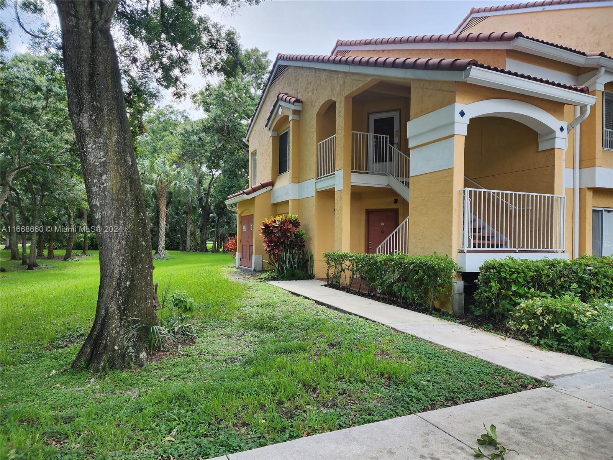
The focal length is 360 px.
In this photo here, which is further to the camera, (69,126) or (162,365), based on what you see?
(69,126)

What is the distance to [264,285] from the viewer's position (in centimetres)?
1124

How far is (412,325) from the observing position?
6230mm

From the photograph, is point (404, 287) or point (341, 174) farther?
point (341, 174)

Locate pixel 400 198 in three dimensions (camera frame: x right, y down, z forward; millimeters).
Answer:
(3235, -1074, 12555)

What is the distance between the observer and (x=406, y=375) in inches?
153

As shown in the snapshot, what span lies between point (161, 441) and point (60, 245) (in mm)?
37879

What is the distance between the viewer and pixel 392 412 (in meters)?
3.19

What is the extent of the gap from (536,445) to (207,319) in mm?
5297

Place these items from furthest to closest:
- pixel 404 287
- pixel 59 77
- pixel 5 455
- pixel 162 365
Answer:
pixel 59 77 → pixel 404 287 → pixel 162 365 → pixel 5 455

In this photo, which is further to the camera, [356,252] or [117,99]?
[356,252]

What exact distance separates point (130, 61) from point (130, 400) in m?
7.80

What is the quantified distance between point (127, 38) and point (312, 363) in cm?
820

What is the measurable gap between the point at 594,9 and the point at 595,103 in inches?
132

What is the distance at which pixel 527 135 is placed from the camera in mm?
9227

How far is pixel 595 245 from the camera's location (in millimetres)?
10133

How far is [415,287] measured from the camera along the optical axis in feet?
24.8

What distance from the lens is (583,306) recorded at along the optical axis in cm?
529

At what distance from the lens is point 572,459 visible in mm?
2520

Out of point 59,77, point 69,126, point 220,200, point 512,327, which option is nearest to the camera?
point 512,327

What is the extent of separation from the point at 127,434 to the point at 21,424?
3.32ft

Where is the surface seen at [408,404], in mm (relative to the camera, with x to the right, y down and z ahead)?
(932, 1596, 3346)

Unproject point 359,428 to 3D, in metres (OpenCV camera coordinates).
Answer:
(0.43, 1.59, 2.92)
